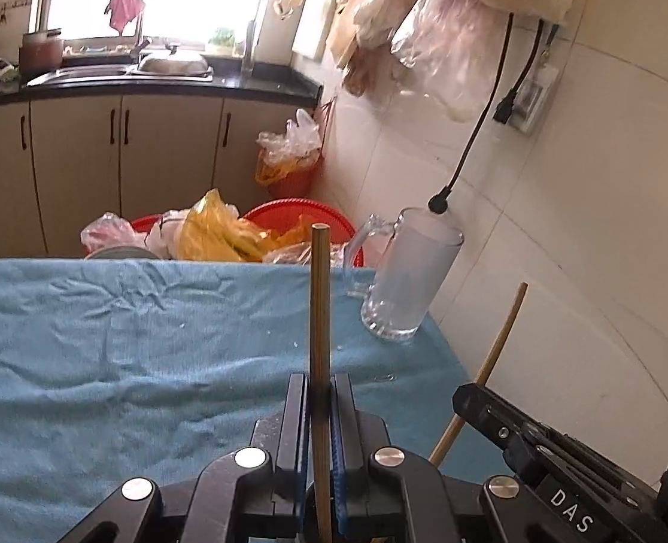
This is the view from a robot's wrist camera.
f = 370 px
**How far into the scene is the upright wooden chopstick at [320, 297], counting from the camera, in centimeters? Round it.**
Roughly 11 centimeters.

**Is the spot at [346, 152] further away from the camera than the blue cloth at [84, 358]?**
Yep

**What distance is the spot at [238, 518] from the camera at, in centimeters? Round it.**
That's 6 centimeters.

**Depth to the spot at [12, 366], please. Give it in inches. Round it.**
Roughly 10 inches from the viewpoint.

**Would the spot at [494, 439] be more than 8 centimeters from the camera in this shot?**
Yep

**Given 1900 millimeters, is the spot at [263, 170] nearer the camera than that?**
Yep

